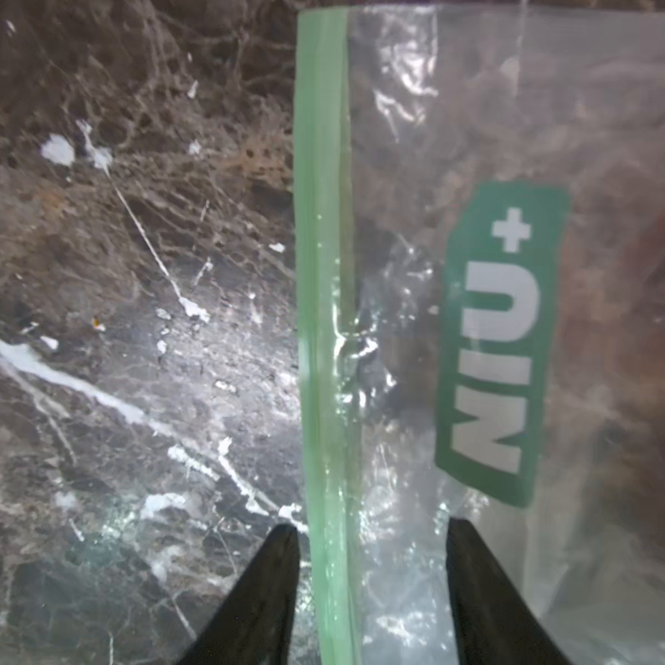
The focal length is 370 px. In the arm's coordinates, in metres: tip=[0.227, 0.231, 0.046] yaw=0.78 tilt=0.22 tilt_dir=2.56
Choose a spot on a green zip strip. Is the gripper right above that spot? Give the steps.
Green zip strip: pixel (320, 460)
Going straight down, the gripper lands at: (379, 459)
Gap right in the picture ≈ -0.021 m
Gap up in the picture ≈ 0.000 m
Picture right, in the arm's axes = (cos(yaw), sin(yaw)) = (cos(0.78), sin(0.78)) = (0.711, 0.703)
Picture up, in the arm's axes = (-sin(yaw), cos(yaw)) = (-0.703, 0.711)
Move = gap right × picture right + gap up × picture up = -0.021 × (0.711, 0.703) + 0.000 × (-0.703, 0.711) = (-0.015, -0.015) m
New position = tip + move = (0.227, 0.231) + (-0.015, -0.015) = (0.212, 0.216) m
Length of the move = √((-0.015)² + (-0.015)²) = 0.021 m
Lined up (within 0.02 m)? 0.021 ≥ 0.02, so no
